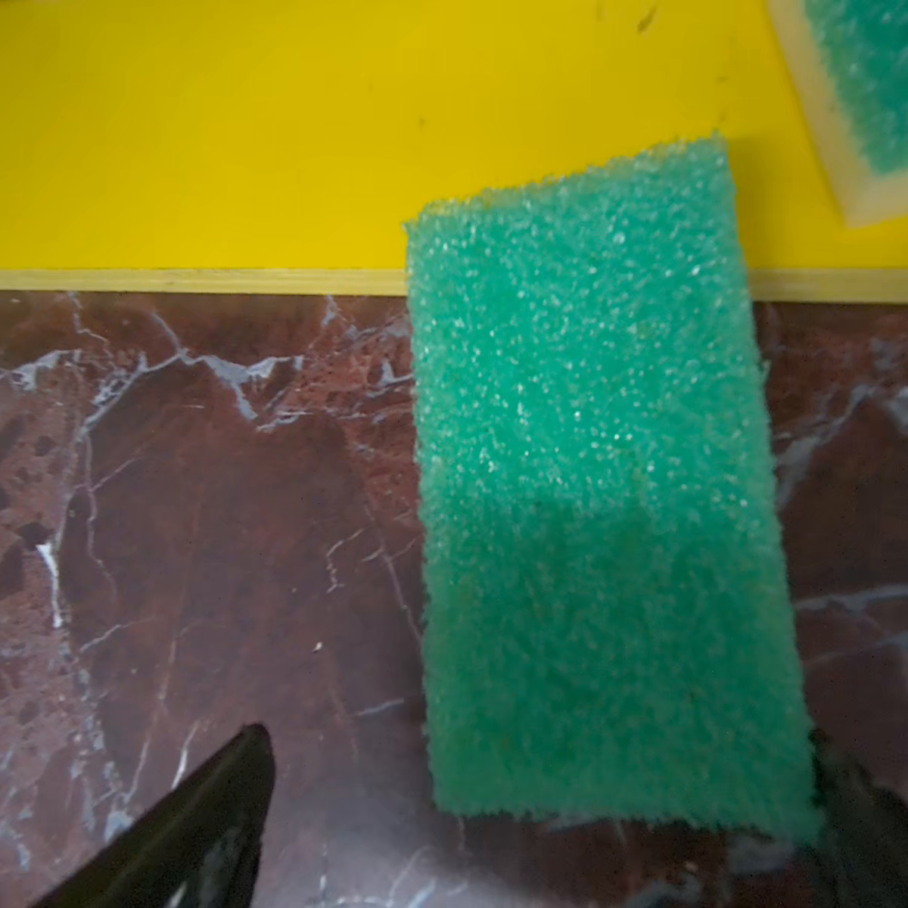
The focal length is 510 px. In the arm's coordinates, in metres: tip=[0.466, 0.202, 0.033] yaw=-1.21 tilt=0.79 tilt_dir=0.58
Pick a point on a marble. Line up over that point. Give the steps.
Marble: pixel (121, 531)
Where the gripper would land: (547, 729)
Gap right in the picture: about -0.129 m
Gap up in the picture: about 0.046 m
Picture right, in the arm's axes = (cos(yaw), sin(yaw)) = (cos(-1.21), sin(-1.21)) = (0.353, -0.936)
Picture up, in the arm's axes = (-sin(yaw), cos(yaw)) = (0.936, 0.353)
Move = gap right * picture right + gap up * picture up = -0.129 * (0.353, -0.936) + 0.046 * (0.936, 0.353) = (-0.002, 0.137) m
New position = tip + move = (0.466, 0.202) + (-0.002, 0.137) = (0.464, 0.339) m
Distance to move = sqrt((-0.002)^2 + 0.137^2) = 0.137 m
Lined up before moving (within 0.02 m)? 0.137 >= 0.02, so no
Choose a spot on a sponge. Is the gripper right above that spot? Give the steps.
Sponge: pixel (630, 534)
Where the gripper would land: (547, 729)
Gap right in the picture: about 0.021 m
Gap up in the picture: about 0.035 m
Picture right, in the arm's axes = (cos(yaw), sin(yaw)) = (cos(-1.21), sin(-1.21)) = (0.353, -0.936)
Picture up, in the arm's axes = (-sin(yaw), cos(yaw)) = (0.936, 0.353)
Move = gap right * picture right + gap up * picture up = 0.021 * (0.353, -0.936) + 0.035 * (0.936, 0.353) = (0.040, -0.007) m
New position = tip + move = (0.466, 0.202) + (0.040, -0.007) = (0.506, 0.195) m
Distance to move = sqrt(0.040^2 + (-0.007)^2) = 0.041 m
Lined up (within 0.02 m)? 0.041 >= 0.02, so no
